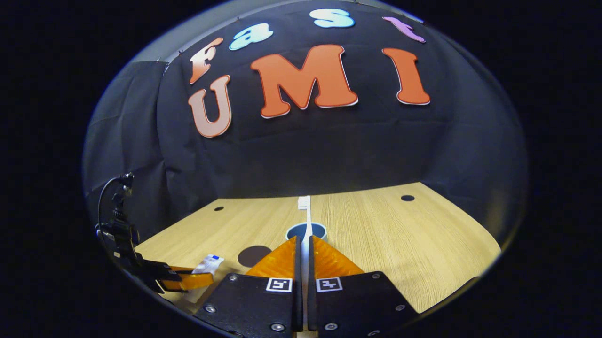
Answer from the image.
<question>The surface at (377, 86) is how far from the camera? Use inches.</question>
<answer>15.2 in</answer>
<question>the depth at the surface at (179, 200)? Use inches.</question>
<answer>25.3 in</answer>
<question>From the camera, how far is the surface at (262, 278)? Use inches.</question>
<answer>2.5 in</answer>
<question>how far away is the surface at (367, 197) from the camera in this shot
Use inches.</question>
<answer>19.0 in</answer>
<question>Am I right that the surface at (230, 249) is closer to the camera than the surface at (176, 150), or not? Reply YES or NO.</question>
<answer>YES</answer>
<question>How far away from the viewer does the surface at (214, 102) sit? Use inches.</question>
<answer>20.1 in</answer>
